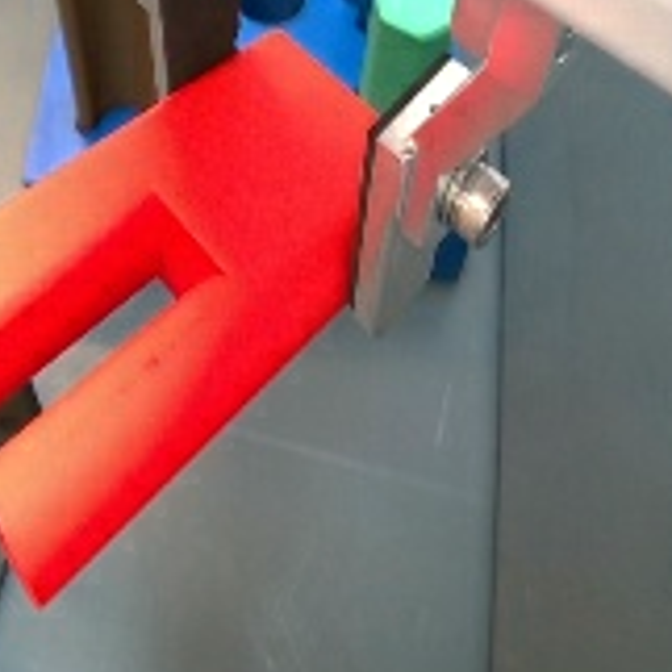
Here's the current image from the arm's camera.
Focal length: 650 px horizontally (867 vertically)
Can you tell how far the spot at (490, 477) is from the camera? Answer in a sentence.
That's 12.6 in.
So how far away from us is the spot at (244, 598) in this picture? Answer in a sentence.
I'd estimate 11.0 in.
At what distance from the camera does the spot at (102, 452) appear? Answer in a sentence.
The spot at (102, 452) sits about 4.2 in away.
